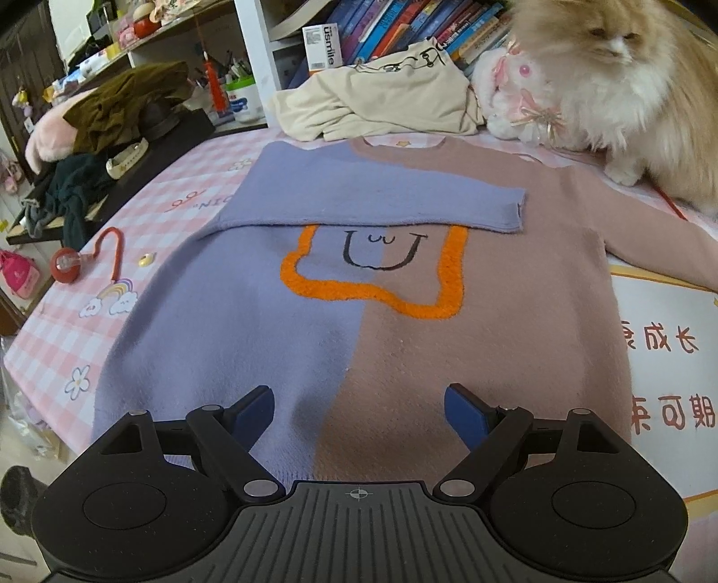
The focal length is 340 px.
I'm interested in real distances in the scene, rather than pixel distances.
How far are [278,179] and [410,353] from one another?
0.259 m

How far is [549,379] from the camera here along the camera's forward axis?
170 millimetres

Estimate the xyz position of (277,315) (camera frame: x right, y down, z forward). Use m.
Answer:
(-0.057, 0.005, 0.225)

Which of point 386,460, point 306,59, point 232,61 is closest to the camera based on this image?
point 386,460

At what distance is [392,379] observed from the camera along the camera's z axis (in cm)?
17.9

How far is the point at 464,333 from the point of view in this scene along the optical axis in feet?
0.652

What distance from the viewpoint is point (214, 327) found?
0.230 metres

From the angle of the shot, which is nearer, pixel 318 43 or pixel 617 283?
pixel 617 283

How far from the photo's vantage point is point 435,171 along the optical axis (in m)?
0.332

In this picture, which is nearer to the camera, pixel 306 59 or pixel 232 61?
pixel 306 59

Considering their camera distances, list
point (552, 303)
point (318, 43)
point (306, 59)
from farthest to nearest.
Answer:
point (306, 59) > point (318, 43) > point (552, 303)

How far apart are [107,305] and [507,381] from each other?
369 millimetres

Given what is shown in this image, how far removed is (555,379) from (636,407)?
65 mm

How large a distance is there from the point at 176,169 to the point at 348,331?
522 millimetres

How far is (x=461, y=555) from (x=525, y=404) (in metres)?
0.143

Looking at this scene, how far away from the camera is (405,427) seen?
16.0 cm

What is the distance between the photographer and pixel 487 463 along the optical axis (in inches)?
2.66

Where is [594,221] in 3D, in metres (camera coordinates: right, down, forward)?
(0.232, -0.087, 0.265)

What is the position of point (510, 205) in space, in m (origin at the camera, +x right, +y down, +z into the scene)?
(0.135, -0.094, 0.272)

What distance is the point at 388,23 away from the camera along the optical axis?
42.0 cm

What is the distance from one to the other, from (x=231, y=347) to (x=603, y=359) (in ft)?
0.806

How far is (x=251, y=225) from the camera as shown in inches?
12.18
